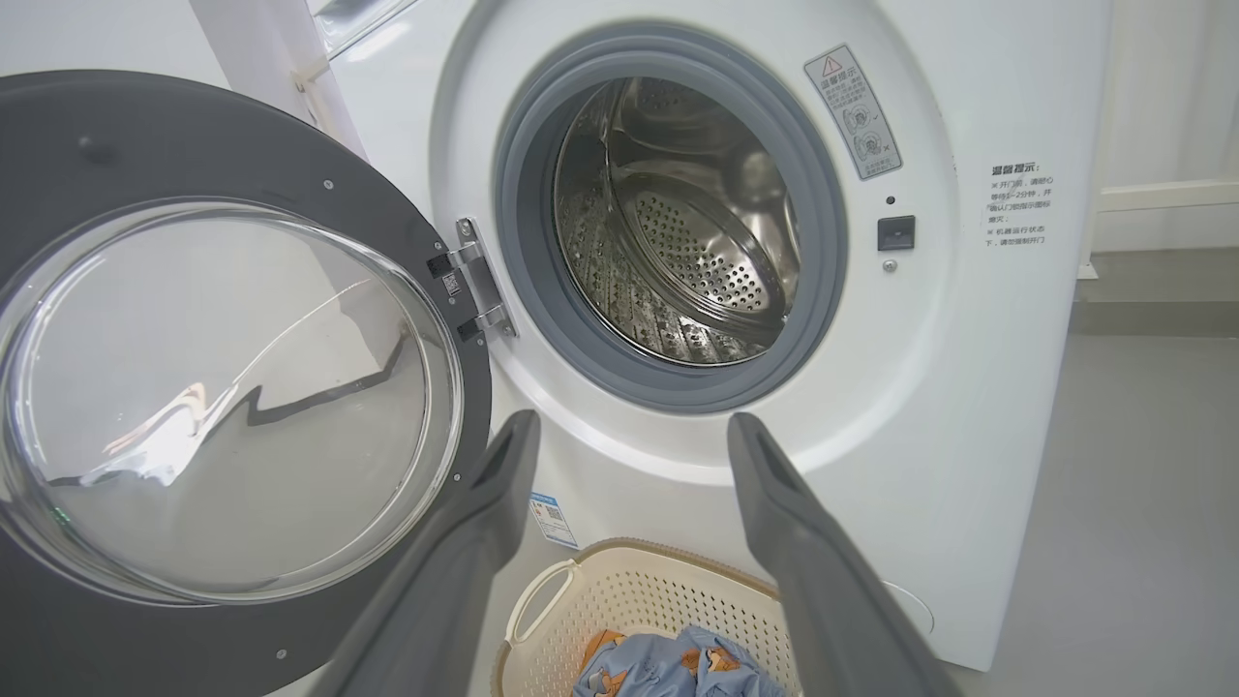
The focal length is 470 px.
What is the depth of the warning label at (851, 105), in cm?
27.8
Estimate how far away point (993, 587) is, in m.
0.369
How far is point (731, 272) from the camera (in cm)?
68.9
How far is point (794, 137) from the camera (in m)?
0.299
